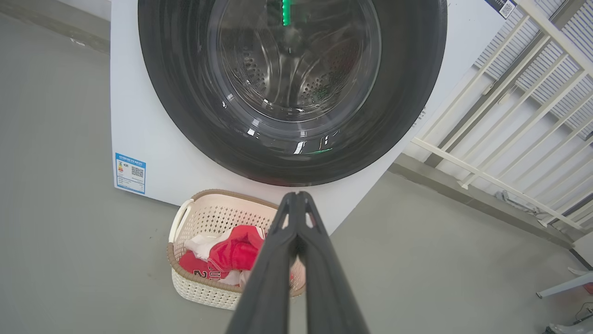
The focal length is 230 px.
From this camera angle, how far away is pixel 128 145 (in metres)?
0.489

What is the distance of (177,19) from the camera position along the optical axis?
33.9cm

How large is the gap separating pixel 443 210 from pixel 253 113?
1457 millimetres

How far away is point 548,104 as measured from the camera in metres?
1.385

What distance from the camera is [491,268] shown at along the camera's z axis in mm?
1158

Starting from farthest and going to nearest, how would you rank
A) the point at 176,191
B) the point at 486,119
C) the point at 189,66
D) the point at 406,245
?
the point at 486,119
the point at 406,245
the point at 176,191
the point at 189,66

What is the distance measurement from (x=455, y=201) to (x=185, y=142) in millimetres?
1911

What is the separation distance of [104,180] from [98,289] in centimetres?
30.6

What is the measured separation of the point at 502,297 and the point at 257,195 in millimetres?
1236

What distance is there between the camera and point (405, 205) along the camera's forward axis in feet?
4.156

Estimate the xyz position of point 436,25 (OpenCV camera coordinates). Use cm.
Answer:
(20.8, -23.5, 33.0)

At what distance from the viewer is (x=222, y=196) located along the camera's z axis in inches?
21.92

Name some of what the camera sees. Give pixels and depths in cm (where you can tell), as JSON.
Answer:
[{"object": "basket", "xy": [186, 218]}, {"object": "door", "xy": [186, 115], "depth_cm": 41.6}]

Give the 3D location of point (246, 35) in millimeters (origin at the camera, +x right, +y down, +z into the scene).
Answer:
(-97, -268, 408)

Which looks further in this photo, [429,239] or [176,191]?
[429,239]

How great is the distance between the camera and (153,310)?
428mm

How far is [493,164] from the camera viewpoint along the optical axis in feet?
5.680

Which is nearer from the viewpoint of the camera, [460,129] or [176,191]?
[176,191]
